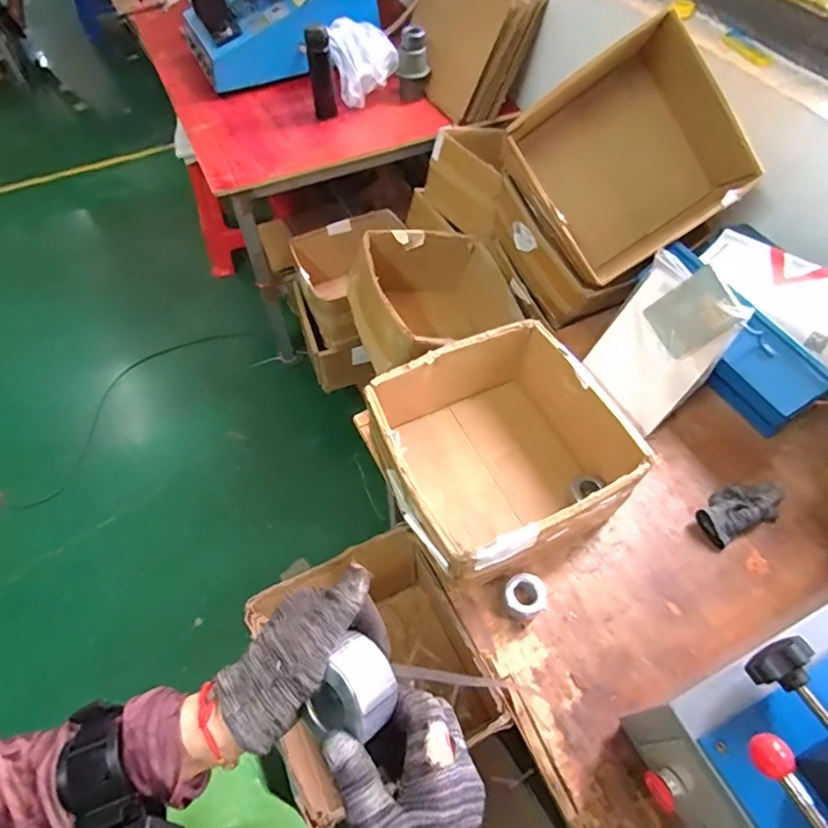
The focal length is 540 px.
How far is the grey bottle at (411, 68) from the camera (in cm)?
146.1
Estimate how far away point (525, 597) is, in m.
0.786
